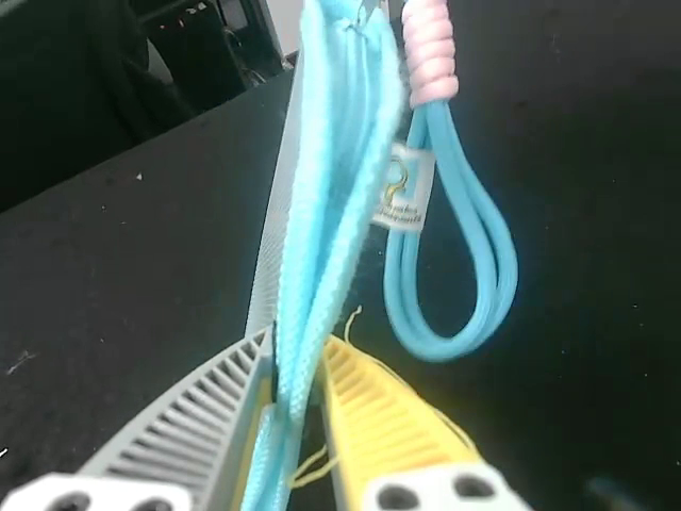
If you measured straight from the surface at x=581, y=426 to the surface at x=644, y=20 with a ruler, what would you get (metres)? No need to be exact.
0.37 m.

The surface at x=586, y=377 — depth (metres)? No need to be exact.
0.26 m.

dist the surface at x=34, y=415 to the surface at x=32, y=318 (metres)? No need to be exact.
0.09 m.

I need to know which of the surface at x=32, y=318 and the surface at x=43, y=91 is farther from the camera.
The surface at x=43, y=91.

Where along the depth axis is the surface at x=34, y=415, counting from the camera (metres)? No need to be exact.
0.34 m.

